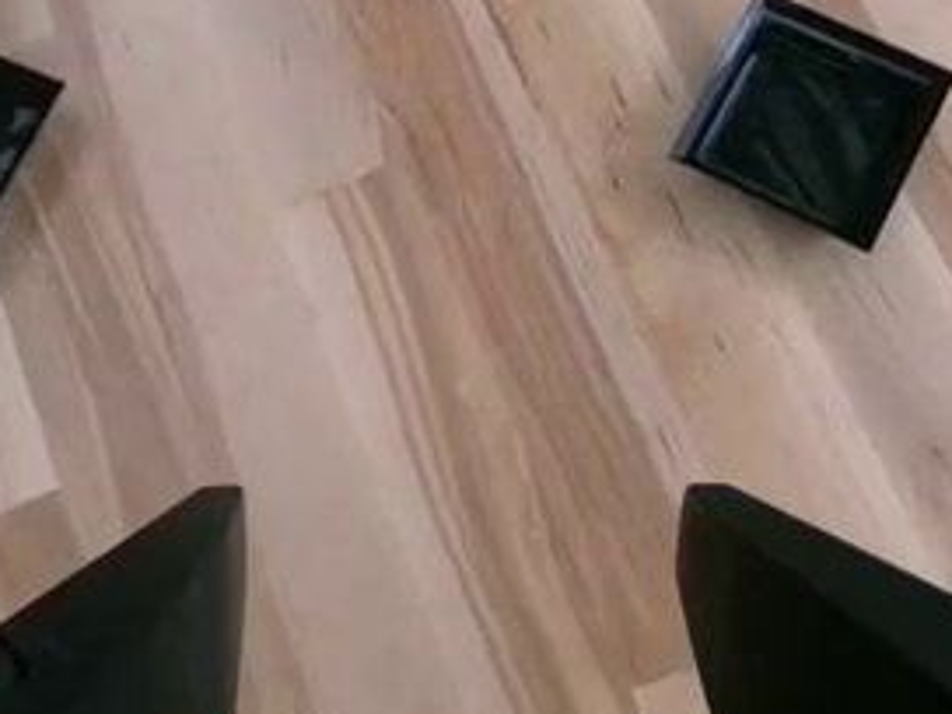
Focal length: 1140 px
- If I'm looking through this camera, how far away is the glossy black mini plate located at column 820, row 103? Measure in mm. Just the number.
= 334
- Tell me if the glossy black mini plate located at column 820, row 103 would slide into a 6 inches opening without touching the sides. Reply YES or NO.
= YES
